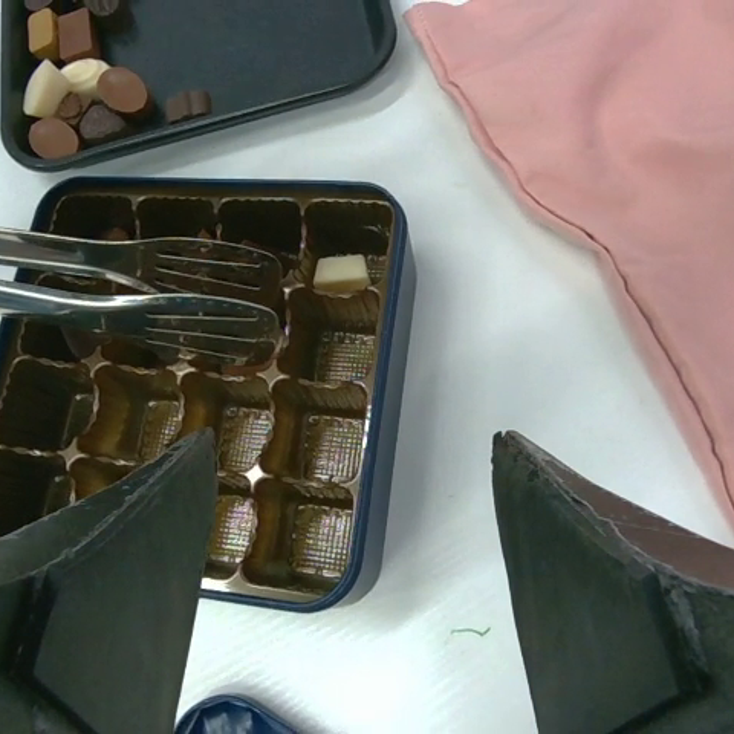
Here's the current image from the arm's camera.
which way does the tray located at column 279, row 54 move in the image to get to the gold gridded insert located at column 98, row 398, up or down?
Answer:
Down
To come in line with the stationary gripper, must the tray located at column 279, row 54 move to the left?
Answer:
No
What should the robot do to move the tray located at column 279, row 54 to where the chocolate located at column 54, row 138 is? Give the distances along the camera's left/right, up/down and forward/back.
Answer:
Left 0.131 metres, down 0.055 metres, back 0.012 metres
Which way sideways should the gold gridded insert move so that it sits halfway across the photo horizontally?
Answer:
Right
